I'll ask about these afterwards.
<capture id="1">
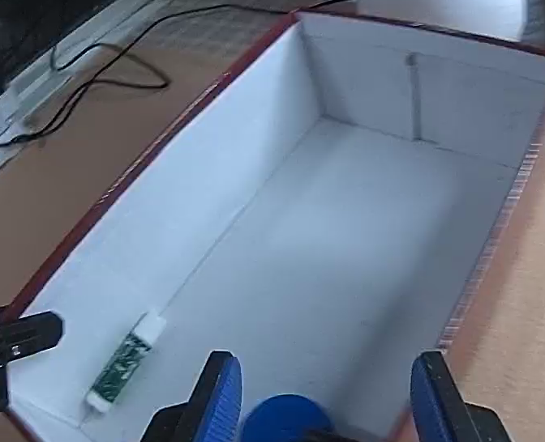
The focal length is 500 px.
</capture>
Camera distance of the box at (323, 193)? 35.1 centimetres.
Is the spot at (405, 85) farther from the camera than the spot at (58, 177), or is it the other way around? The spot at (58, 177).
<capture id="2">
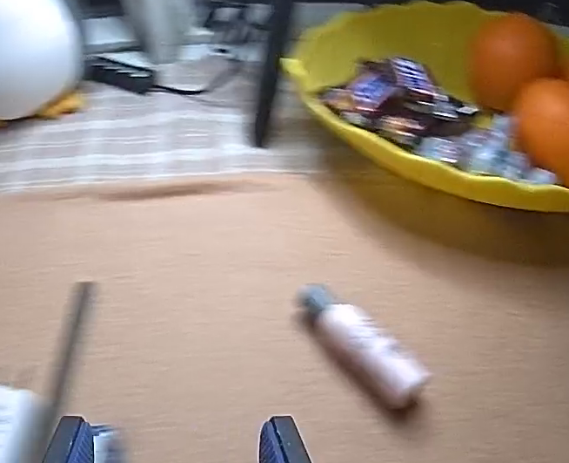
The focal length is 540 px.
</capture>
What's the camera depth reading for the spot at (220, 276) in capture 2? 27.9 centimetres.
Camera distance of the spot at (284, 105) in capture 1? 35.7 centimetres.
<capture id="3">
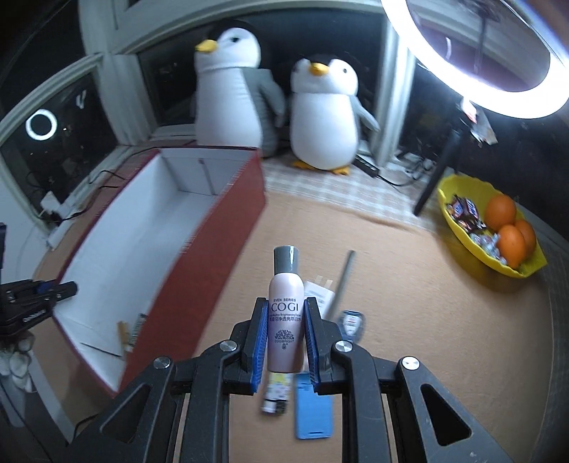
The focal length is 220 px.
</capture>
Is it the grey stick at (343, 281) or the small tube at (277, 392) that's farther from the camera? The grey stick.
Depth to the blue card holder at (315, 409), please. 17.7 centimetres.
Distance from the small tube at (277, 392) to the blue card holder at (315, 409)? 4.4 centimetres.
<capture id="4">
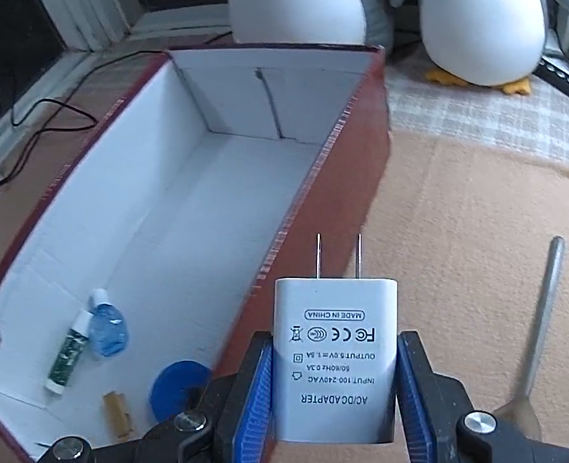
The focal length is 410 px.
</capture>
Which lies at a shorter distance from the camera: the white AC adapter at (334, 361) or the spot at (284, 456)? The white AC adapter at (334, 361).
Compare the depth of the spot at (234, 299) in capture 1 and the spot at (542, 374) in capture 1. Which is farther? The spot at (234, 299) in capture 1.
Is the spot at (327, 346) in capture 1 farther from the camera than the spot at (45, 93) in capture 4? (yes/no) No.
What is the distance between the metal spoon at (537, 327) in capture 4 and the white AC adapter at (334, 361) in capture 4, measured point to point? 18.5 centimetres.
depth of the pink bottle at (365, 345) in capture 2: 23.6 centimetres.
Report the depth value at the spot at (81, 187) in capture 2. 31.9 centimetres.
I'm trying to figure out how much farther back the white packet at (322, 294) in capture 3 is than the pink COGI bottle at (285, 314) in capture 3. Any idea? 12.4 centimetres.
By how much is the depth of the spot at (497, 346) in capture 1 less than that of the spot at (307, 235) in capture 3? 5.6 centimetres.
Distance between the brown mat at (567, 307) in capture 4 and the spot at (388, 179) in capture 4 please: 16.7 centimetres.
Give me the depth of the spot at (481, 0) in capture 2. 46.0 centimetres.
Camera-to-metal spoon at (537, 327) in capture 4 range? 22.0 centimetres.
